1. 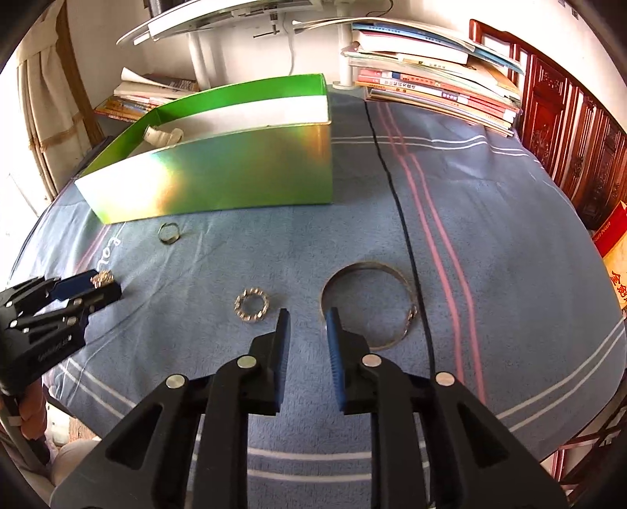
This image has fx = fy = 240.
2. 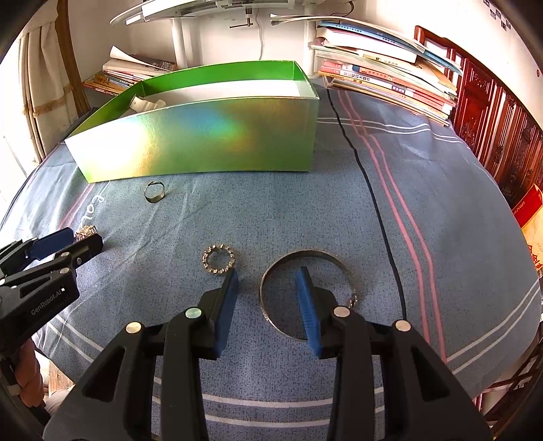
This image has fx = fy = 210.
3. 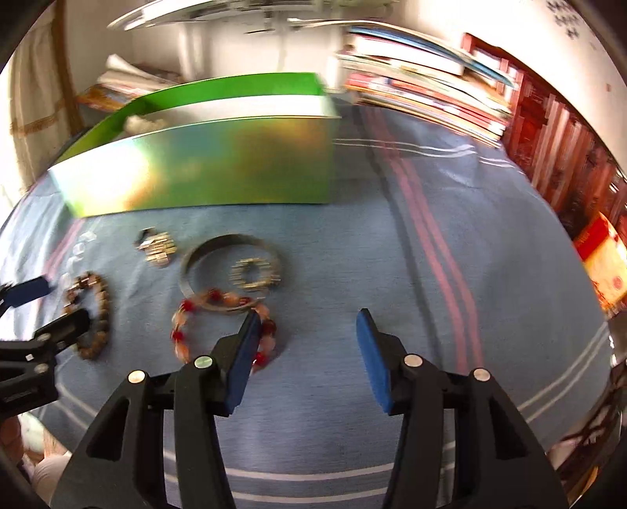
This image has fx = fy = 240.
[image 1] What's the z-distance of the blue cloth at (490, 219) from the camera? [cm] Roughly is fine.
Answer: 18 cm.
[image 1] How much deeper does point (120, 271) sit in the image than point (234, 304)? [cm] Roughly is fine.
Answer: 2 cm.
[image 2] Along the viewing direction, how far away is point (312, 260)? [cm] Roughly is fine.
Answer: 14 cm.
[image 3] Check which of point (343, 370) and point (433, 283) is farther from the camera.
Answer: Point (433, 283).
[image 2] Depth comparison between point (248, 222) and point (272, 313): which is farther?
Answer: Point (248, 222).
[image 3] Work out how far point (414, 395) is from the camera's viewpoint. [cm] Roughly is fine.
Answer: 6 cm.
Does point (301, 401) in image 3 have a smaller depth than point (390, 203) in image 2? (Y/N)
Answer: Y.
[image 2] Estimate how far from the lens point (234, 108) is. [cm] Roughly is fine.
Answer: 14 cm.
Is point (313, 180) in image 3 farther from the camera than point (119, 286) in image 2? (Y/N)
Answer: Y.
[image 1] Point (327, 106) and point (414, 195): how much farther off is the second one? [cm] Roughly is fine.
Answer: 3 cm.
